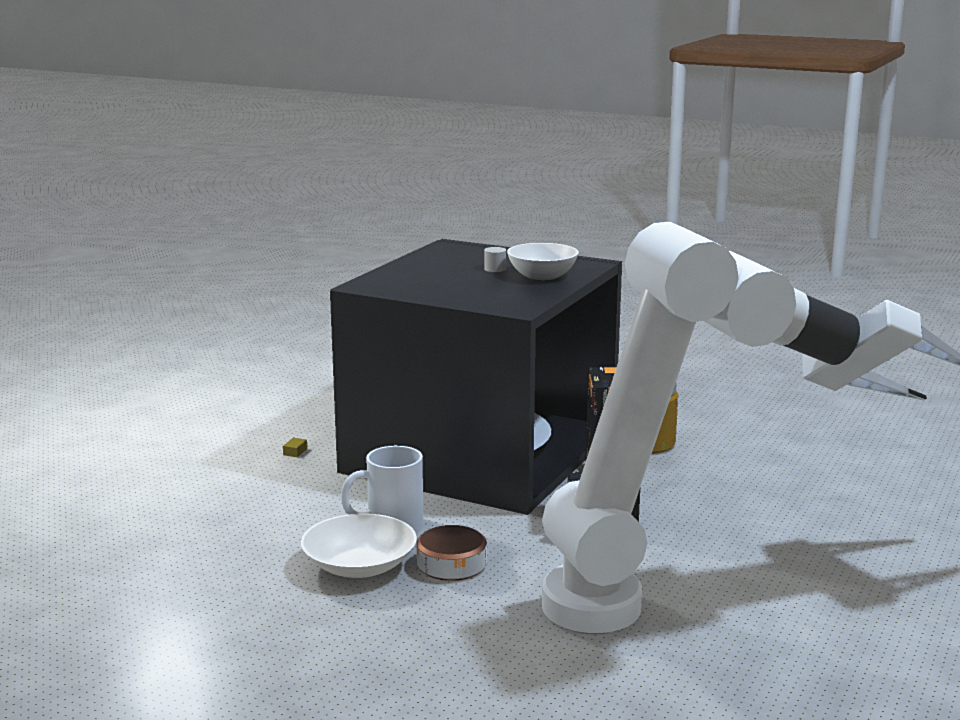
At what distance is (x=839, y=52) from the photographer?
2743 mm

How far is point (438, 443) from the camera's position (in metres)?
1.730

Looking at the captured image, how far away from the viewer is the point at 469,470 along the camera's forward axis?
1.721m

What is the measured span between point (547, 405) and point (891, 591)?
25.30 inches

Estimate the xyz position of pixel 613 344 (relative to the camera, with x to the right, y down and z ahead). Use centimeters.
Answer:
(19.7, -2.3, 190.9)

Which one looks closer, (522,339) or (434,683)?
(434,683)

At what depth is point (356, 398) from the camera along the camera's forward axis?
5.808 feet

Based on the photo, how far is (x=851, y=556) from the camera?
1592mm

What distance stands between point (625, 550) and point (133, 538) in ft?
2.102

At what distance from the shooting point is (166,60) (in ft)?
19.235

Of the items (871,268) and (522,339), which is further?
(871,268)

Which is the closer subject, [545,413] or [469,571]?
[469,571]

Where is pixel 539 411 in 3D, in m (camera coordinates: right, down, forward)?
(0.092, 0.080, 2.001)

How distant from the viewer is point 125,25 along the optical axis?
5911mm

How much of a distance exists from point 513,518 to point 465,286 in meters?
0.320

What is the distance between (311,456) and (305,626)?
471 mm

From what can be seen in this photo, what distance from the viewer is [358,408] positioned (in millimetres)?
1774
